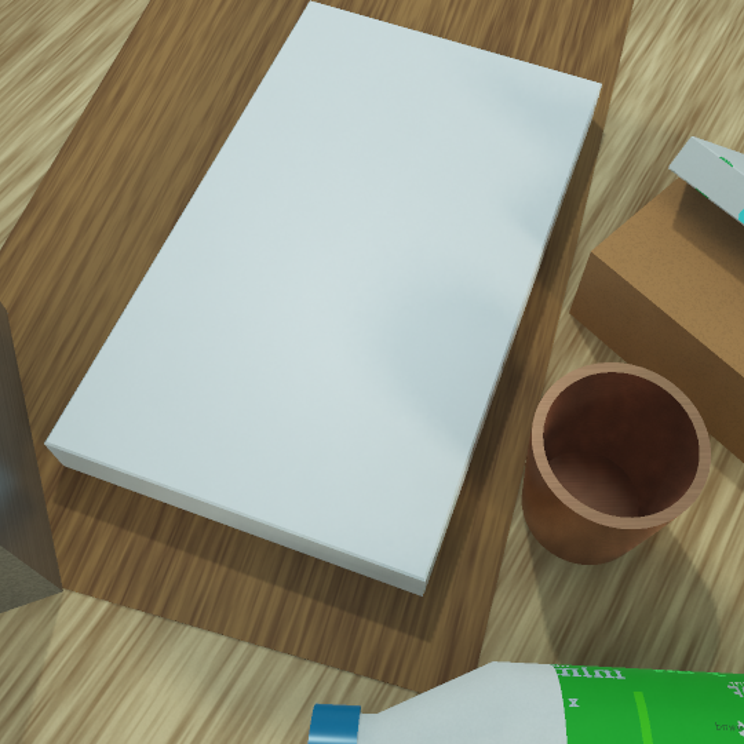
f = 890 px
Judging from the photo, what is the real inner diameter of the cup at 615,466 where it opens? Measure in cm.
4.7 cm
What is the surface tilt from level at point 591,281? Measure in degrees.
90 deg
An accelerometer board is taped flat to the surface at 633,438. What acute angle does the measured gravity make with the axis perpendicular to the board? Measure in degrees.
85 deg
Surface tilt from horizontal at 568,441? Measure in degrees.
85 deg
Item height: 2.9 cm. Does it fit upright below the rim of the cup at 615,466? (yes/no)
yes
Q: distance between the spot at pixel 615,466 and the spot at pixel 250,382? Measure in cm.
13.4 cm
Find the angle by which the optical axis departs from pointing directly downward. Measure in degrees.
27 deg
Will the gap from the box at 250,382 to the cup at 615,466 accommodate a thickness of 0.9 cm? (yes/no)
yes
